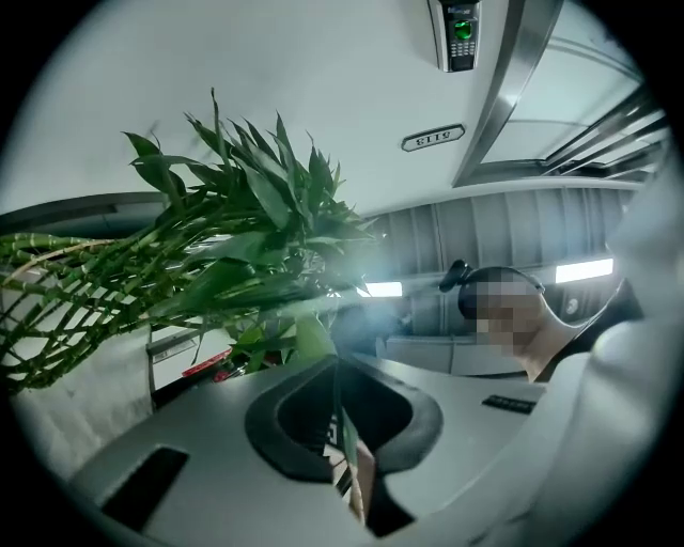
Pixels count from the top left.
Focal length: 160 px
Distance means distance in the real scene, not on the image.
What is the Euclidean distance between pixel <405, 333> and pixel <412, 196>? around 197 cm
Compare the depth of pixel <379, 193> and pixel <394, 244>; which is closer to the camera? pixel <379, 193>
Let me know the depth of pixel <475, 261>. around 169 cm
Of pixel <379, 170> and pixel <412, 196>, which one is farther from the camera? pixel <412, 196>
